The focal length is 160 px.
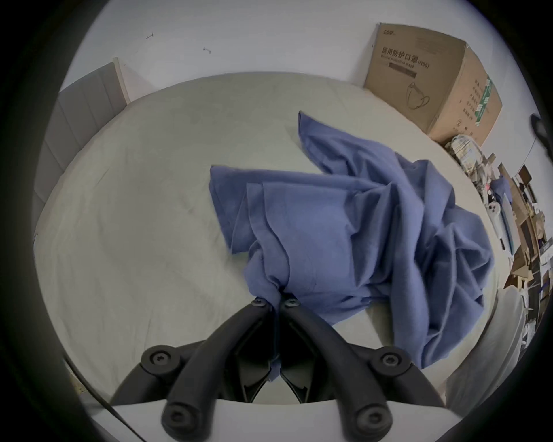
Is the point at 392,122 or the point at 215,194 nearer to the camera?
the point at 215,194

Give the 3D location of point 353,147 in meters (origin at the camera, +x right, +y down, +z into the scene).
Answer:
(0.102, -0.099, 0.188)

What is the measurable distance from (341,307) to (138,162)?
34.9cm

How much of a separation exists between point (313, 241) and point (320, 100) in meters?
0.421

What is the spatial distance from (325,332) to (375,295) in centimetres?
9.8

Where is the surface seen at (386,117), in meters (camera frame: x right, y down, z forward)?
(0.349, -0.333, 0.372)

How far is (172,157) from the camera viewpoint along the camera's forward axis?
0.664 feet

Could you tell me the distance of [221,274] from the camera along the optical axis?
0.417 feet

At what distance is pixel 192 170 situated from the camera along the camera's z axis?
0.615 feet

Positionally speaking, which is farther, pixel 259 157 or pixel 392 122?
pixel 392 122

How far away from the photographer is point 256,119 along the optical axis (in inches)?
10.34

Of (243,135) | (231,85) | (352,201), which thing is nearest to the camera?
(352,201)

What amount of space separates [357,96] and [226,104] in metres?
0.497

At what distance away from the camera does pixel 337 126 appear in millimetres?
271

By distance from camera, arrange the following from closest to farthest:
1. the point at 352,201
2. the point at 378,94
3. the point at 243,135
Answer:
the point at 352,201, the point at 243,135, the point at 378,94

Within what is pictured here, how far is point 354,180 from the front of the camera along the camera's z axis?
0.156 m

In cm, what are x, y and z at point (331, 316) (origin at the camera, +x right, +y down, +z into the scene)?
(4.7, 8.2, 12.0)

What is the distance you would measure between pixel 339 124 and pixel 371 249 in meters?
0.273

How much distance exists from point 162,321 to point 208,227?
0.322 feet

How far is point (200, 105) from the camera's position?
1.030ft

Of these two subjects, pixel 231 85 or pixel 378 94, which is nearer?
pixel 231 85

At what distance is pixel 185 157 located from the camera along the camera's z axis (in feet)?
0.658

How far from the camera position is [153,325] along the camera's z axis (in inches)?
3.72
